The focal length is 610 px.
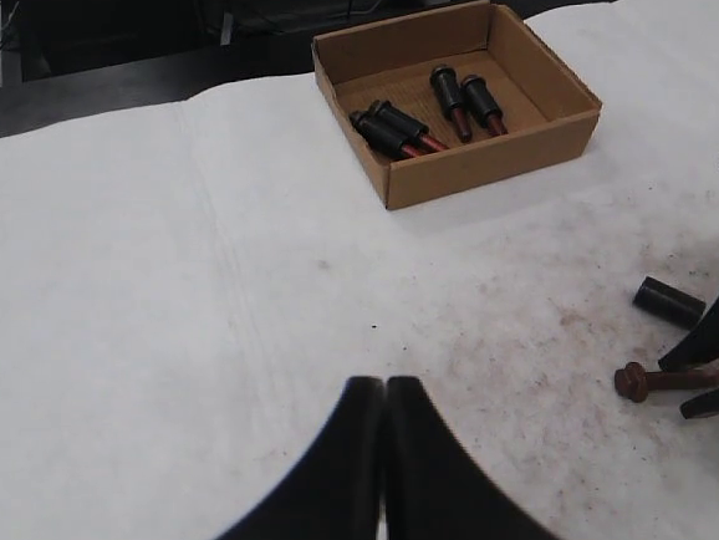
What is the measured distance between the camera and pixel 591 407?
316 mm

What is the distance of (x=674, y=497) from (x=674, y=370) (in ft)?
0.193

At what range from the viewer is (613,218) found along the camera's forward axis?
1.302ft

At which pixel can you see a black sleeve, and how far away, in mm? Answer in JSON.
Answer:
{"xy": [668, 300], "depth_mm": 338}

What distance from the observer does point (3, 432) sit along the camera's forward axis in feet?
1.013

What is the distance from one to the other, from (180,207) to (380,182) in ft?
0.429

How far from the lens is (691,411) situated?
28.6 centimetres

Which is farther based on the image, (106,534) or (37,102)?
(37,102)

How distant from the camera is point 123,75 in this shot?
19.36 inches

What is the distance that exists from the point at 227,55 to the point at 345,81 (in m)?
0.106

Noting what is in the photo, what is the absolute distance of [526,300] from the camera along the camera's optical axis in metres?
0.357

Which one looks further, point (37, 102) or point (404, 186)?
point (37, 102)

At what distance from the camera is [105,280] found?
0.366m

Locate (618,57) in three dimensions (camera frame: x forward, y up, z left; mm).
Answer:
(506, 177, -216)

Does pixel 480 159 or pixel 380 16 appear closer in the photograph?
pixel 480 159

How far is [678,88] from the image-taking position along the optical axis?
48.1cm

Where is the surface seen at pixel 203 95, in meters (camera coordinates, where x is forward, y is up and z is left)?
(0.472, 0.134, 0.120)

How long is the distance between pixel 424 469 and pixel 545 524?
0.753 ft
